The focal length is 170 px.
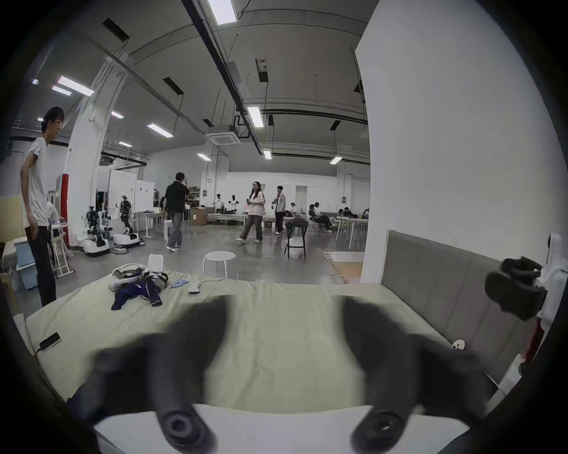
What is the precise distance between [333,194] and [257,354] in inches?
340.32

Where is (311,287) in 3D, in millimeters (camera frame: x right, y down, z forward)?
(175, 377, 1016)

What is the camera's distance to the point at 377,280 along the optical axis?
1.239 m

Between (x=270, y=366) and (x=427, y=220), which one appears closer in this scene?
(x=270, y=366)

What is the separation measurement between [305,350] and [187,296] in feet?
2.158

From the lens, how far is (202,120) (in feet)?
22.211

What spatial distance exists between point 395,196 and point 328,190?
765.6 cm

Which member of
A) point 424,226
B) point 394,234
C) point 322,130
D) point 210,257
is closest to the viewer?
point 424,226

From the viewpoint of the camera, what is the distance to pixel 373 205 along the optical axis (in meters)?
1.406

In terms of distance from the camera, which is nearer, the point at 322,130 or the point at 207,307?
the point at 207,307

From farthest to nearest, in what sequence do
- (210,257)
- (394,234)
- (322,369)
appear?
1. (210,257)
2. (394,234)
3. (322,369)

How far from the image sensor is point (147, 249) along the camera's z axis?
2.925 metres

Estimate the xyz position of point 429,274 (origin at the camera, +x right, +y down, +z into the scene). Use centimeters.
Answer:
(71.2, 23.1, 60.6)

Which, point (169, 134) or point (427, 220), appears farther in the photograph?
point (169, 134)

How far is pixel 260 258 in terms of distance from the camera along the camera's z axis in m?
3.171

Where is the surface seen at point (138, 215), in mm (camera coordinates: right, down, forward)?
(-4540, -371, 3979)

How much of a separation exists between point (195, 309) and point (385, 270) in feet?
3.858

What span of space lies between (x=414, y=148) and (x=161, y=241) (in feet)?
16.807

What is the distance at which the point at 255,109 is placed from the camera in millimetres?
3582

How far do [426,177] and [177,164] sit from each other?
36.515 ft

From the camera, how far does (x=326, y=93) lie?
4.890m

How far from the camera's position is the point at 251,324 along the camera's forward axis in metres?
0.621

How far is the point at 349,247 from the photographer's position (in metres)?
4.437
